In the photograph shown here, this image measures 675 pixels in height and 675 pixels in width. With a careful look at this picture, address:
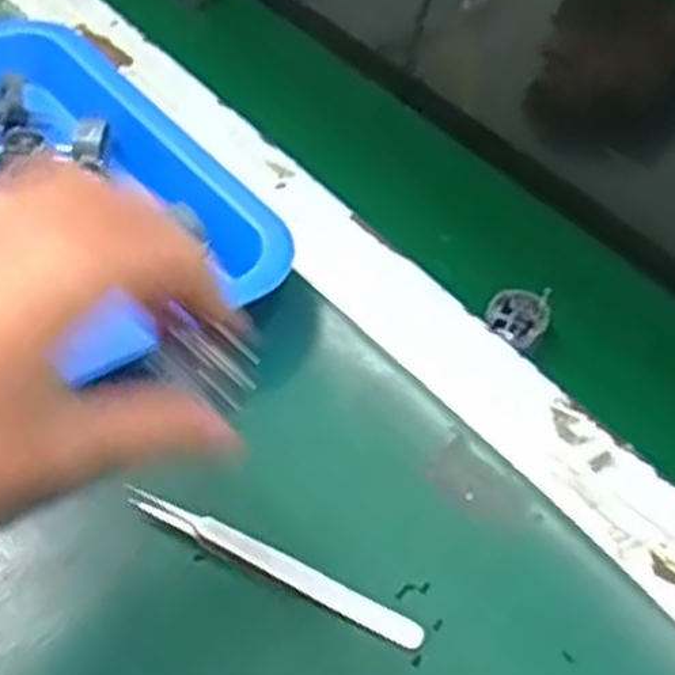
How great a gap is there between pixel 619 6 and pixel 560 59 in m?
0.098

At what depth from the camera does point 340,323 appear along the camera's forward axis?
45.2cm

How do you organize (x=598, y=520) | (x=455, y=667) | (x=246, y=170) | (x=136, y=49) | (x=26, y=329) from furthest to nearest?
(x=136, y=49)
(x=246, y=170)
(x=598, y=520)
(x=455, y=667)
(x=26, y=329)

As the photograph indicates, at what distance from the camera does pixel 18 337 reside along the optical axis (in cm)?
26.2

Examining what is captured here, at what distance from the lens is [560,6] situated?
1.393 meters

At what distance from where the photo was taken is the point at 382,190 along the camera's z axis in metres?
0.689

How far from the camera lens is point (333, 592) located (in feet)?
1.187

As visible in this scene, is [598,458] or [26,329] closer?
[26,329]

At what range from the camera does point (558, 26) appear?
1408mm

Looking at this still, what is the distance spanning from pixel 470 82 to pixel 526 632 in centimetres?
116.9

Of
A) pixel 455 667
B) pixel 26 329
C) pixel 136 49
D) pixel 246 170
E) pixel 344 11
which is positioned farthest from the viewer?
pixel 344 11

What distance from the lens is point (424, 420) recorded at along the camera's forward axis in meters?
0.413

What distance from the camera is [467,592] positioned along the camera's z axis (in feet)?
1.201

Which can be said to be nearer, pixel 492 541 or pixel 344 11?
pixel 492 541

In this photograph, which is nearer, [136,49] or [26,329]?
[26,329]

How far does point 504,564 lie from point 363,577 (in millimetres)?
49

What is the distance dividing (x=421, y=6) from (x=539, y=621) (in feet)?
4.294

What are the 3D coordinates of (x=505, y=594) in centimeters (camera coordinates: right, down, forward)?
(5.7, 8.8, 36.5)

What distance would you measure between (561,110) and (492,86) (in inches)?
4.06

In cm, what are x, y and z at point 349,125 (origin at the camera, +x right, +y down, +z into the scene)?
(0.8, -14.2, 70.4)

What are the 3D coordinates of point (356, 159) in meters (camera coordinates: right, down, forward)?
(0.012, -0.119, 0.703)

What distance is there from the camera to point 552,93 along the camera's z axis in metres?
1.451
